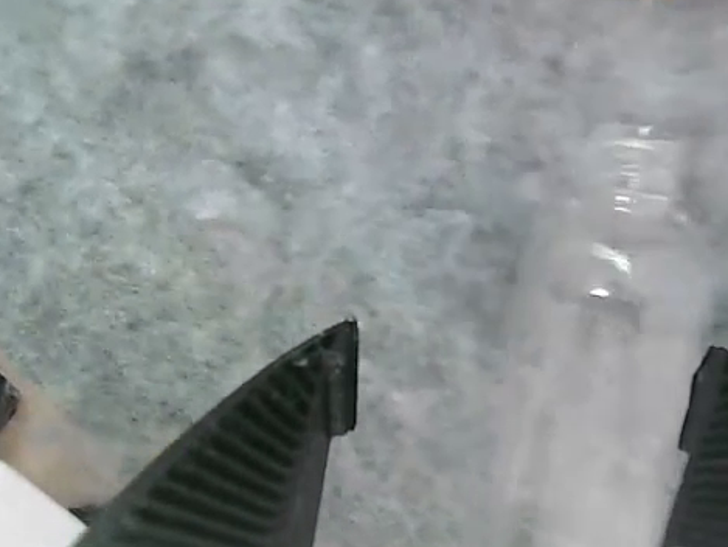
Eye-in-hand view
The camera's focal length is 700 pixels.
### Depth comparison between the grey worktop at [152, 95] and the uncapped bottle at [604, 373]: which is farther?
The uncapped bottle.

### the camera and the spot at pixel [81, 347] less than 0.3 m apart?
Yep.

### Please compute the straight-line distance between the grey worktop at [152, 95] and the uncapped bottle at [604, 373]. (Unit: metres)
0.131 m.

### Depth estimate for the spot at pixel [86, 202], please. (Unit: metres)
0.167 m.

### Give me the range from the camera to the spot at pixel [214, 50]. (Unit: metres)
0.153 m.

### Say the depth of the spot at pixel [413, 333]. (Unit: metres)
0.179 m.

